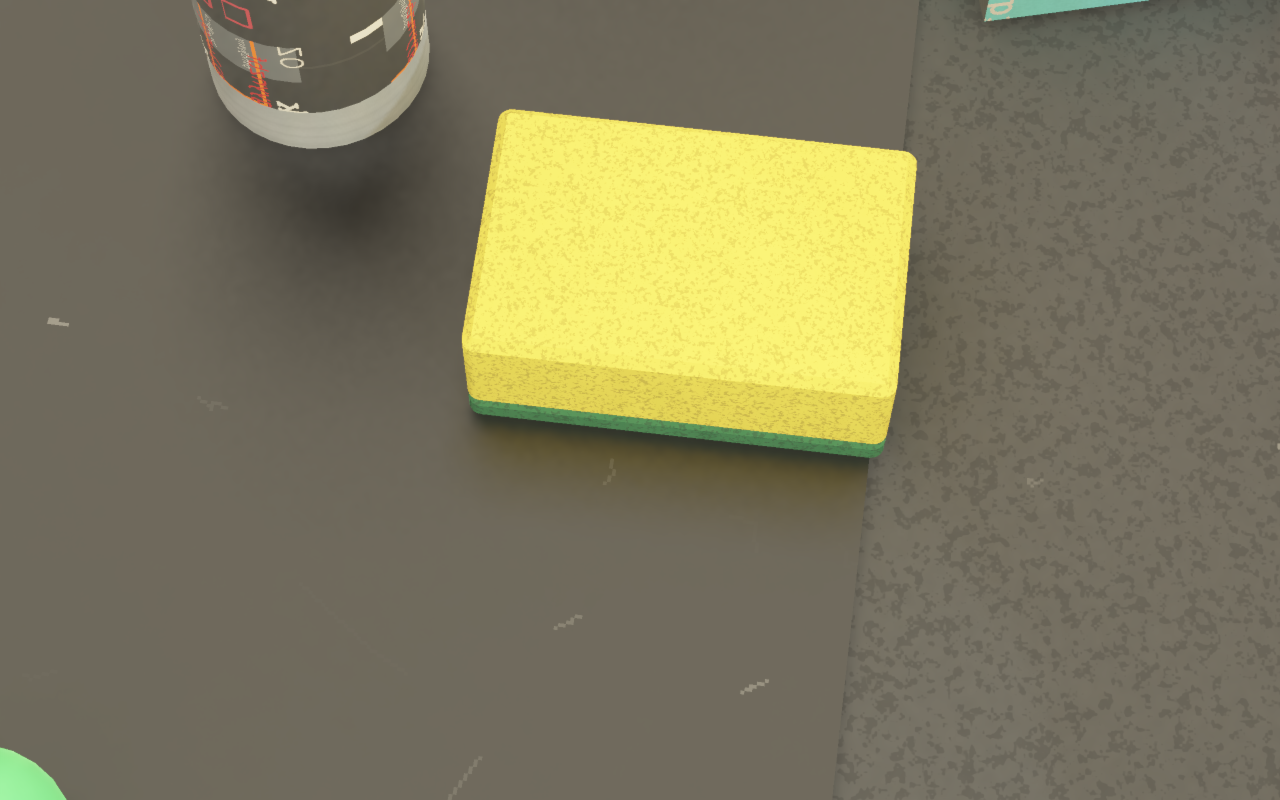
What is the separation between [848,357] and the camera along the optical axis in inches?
20.65

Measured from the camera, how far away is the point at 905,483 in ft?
1.805

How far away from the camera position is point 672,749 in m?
0.524

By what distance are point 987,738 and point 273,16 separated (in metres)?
0.203

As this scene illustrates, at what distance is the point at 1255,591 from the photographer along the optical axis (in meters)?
0.540

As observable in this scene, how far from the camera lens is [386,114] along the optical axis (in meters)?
0.580

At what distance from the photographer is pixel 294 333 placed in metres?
0.562

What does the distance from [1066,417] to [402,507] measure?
140mm

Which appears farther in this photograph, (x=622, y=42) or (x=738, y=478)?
(x=622, y=42)

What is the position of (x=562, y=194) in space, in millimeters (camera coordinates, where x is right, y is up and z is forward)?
(-16, 42, 540)

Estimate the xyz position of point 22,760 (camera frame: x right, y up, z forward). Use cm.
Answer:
(-11.4, -6.7, 49.1)

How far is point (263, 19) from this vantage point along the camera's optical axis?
53.6 centimetres

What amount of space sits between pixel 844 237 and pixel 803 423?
38mm

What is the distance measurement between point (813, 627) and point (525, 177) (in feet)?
0.355

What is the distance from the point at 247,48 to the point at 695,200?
0.322 ft

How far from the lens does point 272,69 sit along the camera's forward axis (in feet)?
1.815

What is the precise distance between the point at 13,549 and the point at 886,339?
0.597ft

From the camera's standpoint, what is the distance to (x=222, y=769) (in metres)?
0.522

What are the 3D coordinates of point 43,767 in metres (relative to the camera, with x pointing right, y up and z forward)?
(-0.117, -0.072, 0.522)

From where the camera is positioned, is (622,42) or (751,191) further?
(622,42)
